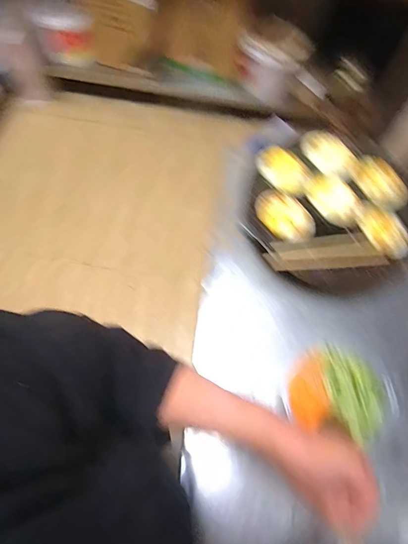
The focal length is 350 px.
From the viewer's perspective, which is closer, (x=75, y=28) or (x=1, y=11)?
(x=1, y=11)

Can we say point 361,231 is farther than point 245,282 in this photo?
No

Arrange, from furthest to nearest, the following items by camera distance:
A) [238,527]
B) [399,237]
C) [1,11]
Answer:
1. [1,11]
2. [399,237]
3. [238,527]

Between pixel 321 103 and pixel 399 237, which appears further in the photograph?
pixel 321 103

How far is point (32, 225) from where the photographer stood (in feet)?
5.11

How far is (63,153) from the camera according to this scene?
164.7cm

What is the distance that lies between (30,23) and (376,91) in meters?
1.54

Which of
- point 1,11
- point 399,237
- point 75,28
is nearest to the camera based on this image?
point 399,237

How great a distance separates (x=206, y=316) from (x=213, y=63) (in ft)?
4.82

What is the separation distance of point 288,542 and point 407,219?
62.7cm

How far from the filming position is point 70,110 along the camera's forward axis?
5.627 feet

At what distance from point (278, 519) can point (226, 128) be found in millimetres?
1623

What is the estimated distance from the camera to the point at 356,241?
1.914ft

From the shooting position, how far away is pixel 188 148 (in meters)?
1.74

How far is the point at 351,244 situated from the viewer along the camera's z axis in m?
0.58

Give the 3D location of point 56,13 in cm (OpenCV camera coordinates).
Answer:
(-64.2, -112.2, 153.1)

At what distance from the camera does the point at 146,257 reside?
1.54 metres

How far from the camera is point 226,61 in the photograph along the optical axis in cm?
167.5

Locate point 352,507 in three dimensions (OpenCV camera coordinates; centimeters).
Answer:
(14.1, 22.3, 33.4)

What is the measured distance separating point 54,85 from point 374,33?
148.4 cm

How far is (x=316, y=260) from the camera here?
1.894 feet

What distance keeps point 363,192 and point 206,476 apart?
0.56 metres

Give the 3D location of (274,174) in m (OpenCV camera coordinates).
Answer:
(0.131, -0.181, 0.655)
